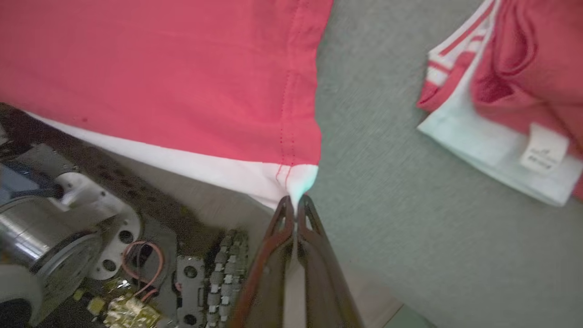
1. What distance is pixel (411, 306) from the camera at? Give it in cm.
21.5 cm
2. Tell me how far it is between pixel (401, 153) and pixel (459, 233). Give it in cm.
9.6 cm
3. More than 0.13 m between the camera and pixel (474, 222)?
yes
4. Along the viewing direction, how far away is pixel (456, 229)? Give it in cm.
19.6 cm
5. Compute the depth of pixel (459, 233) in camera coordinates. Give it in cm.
19.7 cm
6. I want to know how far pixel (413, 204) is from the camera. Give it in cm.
19.0 cm
